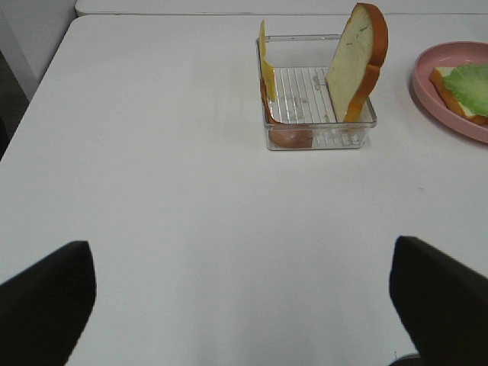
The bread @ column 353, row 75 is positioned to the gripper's right.
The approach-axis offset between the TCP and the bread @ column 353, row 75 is 0.368 meters.
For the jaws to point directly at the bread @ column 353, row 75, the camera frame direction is up.
